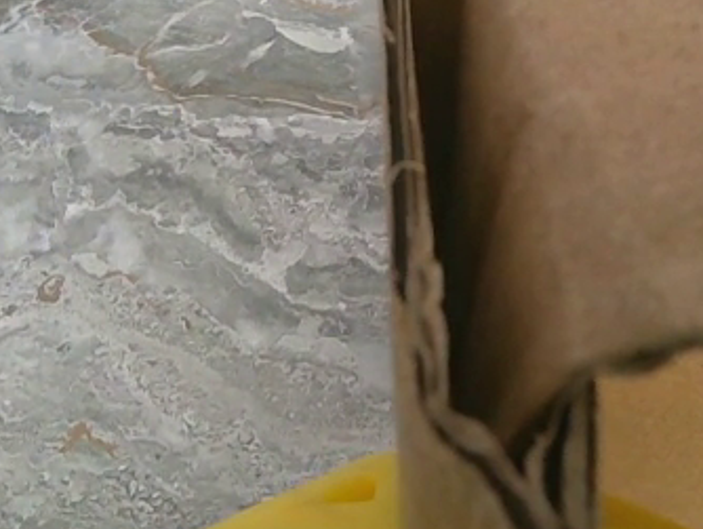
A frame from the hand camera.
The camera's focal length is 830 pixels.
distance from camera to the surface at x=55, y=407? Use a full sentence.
The distance between the lens and the surface at x=55, y=407 is 22 centimeters.
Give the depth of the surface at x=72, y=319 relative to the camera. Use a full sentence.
Looking through the camera, the surface at x=72, y=319 is about 23 centimeters away.
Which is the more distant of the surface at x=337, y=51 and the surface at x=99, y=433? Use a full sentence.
Of the surface at x=337, y=51 and the surface at x=99, y=433, the one farther from the camera is the surface at x=337, y=51.
